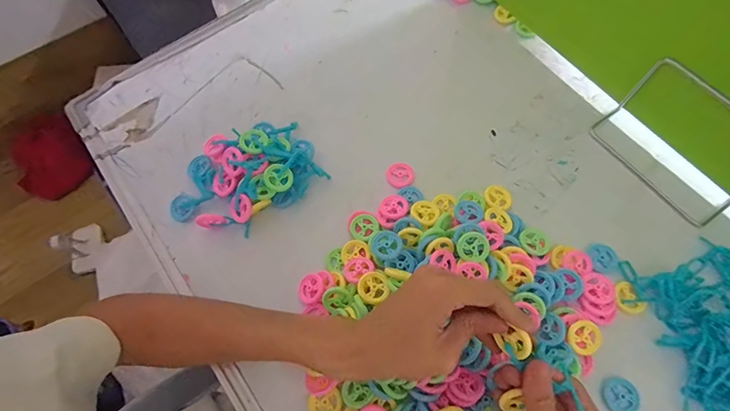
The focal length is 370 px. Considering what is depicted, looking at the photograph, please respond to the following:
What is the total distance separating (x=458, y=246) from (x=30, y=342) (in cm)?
34.5

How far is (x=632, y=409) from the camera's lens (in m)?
0.32

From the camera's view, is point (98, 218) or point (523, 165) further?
point (98, 218)

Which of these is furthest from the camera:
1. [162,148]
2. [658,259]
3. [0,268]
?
[0,268]

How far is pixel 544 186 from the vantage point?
408 mm

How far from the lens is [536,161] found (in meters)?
0.42

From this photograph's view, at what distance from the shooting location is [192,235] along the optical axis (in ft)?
1.31

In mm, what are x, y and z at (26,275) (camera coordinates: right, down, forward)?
(-888, 183, 982)

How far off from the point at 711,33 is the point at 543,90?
517 millimetres

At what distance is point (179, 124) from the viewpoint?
466mm

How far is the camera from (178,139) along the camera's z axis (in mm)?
458

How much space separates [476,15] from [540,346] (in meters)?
0.42

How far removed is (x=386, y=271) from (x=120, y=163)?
1.120 feet

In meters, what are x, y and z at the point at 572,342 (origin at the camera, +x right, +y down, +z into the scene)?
(0.182, 0.120, 0.328)

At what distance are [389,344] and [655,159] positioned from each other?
37.5cm

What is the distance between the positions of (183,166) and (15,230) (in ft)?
3.23

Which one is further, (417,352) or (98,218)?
(98,218)

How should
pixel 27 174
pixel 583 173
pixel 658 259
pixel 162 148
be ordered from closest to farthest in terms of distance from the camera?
pixel 658 259
pixel 583 173
pixel 162 148
pixel 27 174

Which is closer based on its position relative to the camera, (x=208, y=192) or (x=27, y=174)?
(x=208, y=192)

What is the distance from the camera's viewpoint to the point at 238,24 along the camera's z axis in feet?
1.71

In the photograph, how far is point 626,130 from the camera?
1.410 ft

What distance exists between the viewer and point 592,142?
1.393 ft

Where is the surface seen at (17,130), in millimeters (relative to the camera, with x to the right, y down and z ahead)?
(-1089, -234, 1171)
